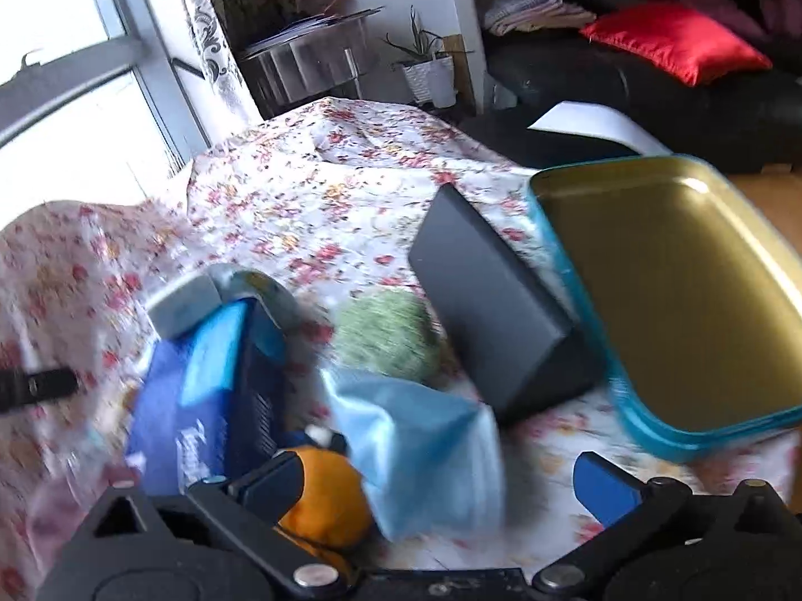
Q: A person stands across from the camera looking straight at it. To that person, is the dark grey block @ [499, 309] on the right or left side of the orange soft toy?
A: left
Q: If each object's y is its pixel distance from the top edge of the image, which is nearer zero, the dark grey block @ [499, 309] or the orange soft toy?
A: the dark grey block
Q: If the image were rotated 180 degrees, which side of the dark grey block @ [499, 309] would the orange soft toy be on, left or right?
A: right
